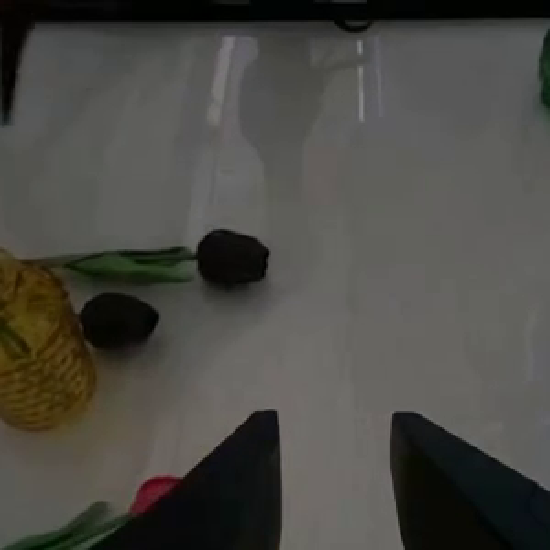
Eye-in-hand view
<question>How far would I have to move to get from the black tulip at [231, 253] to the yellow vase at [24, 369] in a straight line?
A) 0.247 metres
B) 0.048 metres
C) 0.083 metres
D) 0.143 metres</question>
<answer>D) 0.143 metres</answer>
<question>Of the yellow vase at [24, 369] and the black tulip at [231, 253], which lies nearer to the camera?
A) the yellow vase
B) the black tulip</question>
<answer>A) the yellow vase</answer>
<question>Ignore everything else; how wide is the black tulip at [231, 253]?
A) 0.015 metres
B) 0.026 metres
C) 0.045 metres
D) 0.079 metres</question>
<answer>C) 0.045 metres</answer>
